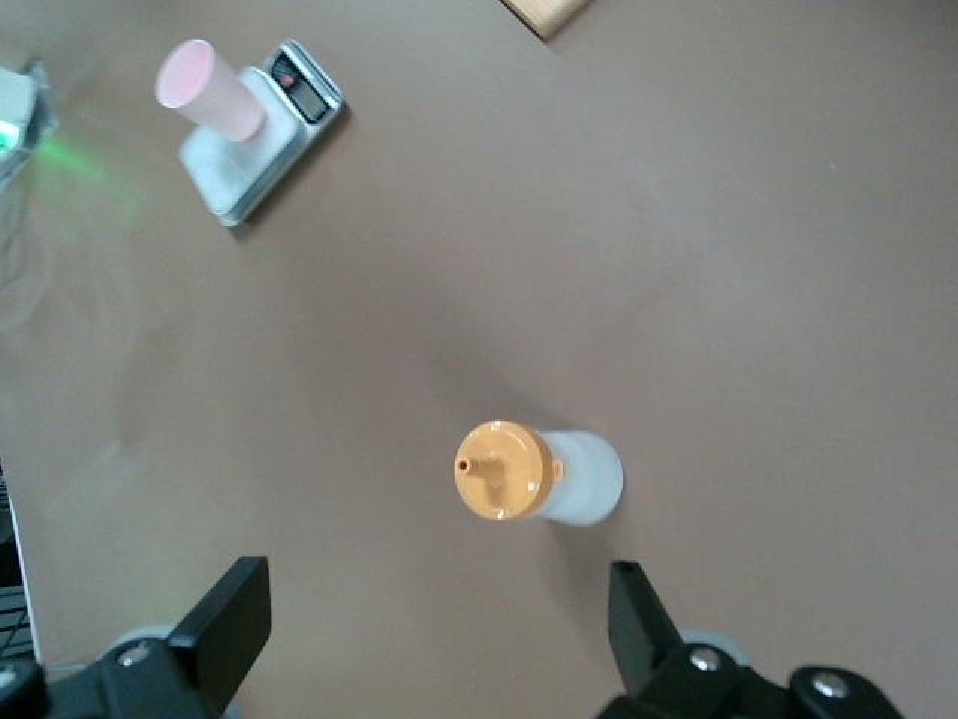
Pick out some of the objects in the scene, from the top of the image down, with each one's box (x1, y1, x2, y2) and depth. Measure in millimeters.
pink cup: [154, 39, 265, 142], 576 mm
silver digital scale: [180, 40, 343, 226], 652 mm
bottle with orange lid: [454, 421, 624, 526], 308 mm

